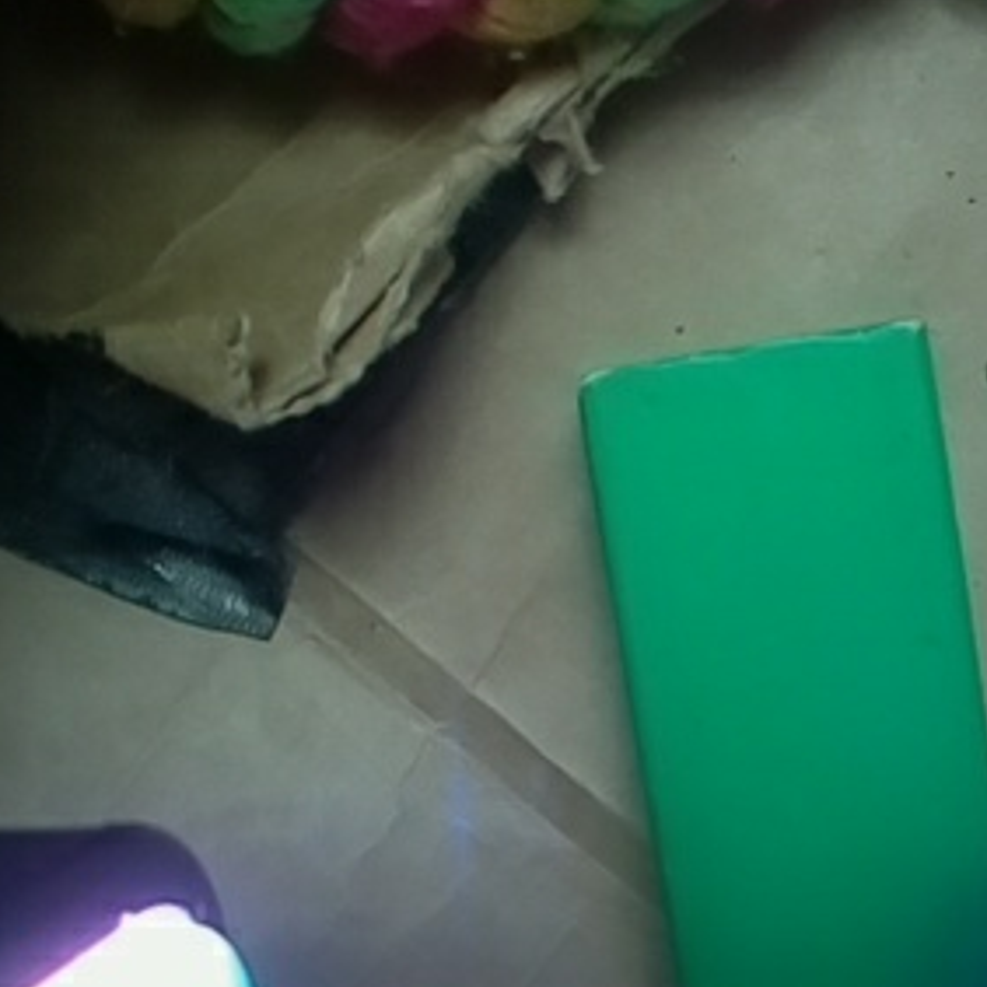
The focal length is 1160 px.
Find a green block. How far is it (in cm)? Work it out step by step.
Pixel: (771, 477)
Edges: (637, 730), (979, 675)
Apparent size = √((979 - 637)² + (730 - 675)²) = 346 px
Actual size ≈ 3.9 cm
Distance from the camera = focal length × actual size / apparent size = 1160 × 3.9 / 346 = 13.1 cm
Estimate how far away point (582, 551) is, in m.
0.14
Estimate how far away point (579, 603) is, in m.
0.14
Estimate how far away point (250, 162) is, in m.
0.14
